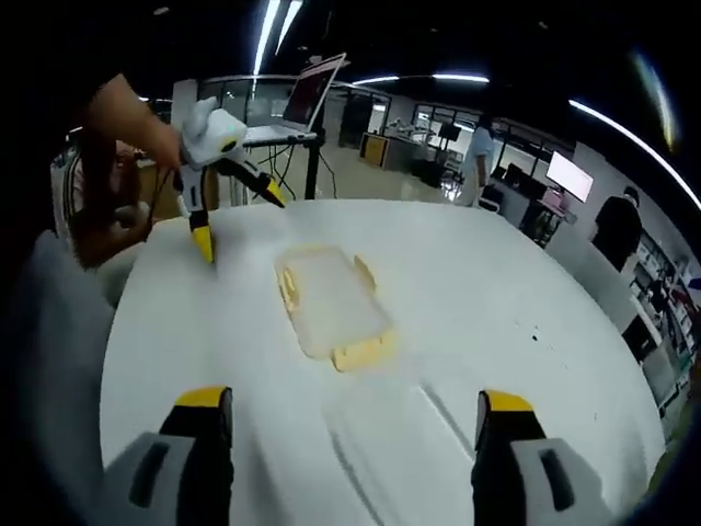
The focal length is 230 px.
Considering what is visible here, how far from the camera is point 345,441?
0.160m

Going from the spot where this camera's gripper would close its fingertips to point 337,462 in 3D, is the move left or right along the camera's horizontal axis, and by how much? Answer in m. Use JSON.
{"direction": "left", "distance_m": 0.023}

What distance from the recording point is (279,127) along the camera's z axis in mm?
607

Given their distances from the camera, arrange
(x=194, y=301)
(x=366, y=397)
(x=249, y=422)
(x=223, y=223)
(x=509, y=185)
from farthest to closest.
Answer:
(x=509, y=185) → (x=223, y=223) → (x=194, y=301) → (x=366, y=397) → (x=249, y=422)

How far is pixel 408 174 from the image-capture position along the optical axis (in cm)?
456.8

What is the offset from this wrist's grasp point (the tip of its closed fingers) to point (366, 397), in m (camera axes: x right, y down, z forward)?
(0.002, 0.053, 0.068)

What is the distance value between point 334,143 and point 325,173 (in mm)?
2406

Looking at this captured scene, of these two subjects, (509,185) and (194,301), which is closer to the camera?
(194,301)

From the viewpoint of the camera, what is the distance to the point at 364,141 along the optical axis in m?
4.635

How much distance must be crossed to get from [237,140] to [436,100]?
20.990 feet

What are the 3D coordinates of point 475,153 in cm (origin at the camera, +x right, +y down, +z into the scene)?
(128.3, -131.6, 187.2)

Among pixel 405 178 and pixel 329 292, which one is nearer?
pixel 329 292

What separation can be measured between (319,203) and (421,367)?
1.402 feet

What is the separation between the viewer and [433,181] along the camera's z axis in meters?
4.231

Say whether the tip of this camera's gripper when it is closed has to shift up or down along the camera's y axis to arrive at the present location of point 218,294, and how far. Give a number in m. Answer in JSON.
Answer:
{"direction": "up", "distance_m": 0.038}

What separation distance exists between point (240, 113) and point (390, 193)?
13.560 ft

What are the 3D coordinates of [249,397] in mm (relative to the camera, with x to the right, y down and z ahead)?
(-92, 104, 173)

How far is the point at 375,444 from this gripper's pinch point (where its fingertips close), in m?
0.091

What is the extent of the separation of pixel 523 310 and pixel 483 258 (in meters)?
0.168

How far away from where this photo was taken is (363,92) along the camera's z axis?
4414mm

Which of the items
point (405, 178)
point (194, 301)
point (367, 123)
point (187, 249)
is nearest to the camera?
point (194, 301)

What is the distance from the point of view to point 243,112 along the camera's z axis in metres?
3.893

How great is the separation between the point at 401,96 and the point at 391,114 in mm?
626

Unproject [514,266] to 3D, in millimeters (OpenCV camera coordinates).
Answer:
(414, -36, 483)

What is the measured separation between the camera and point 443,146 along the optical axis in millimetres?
4175

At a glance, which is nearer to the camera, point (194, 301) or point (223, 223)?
point (194, 301)

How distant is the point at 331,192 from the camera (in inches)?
109.15
